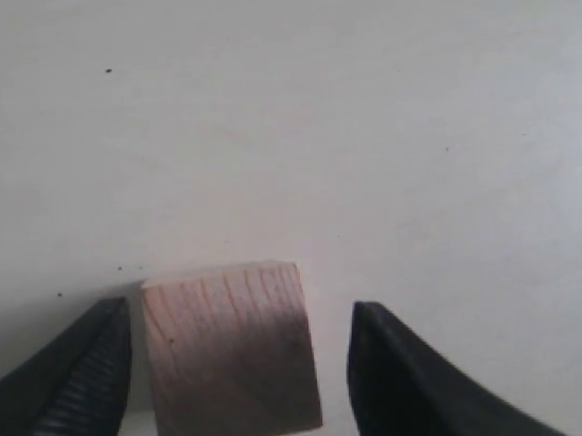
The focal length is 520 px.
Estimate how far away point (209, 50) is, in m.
0.172
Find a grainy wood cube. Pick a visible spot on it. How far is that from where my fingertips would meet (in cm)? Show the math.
Where the fingertips would meet: pixel (248, 338), depth ~ 12.0 cm
Grainy wood cube: pixel (229, 338), depth ~ 10.7 cm
Ahead = object depth - fingertip depth = 10.7 - 12.0 = -1.3 cm
Right of the fingertips ~ -0.4 cm
Down from the fingertips ~ -0.3 cm
Distance = sqrt(ahead**2 + right**2 + down**2) = sqrt((-1.3)**2 + (-0.4)**2 + (-0.3)**2) = 1.4 cm
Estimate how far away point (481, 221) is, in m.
0.180
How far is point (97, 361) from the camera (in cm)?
9.4
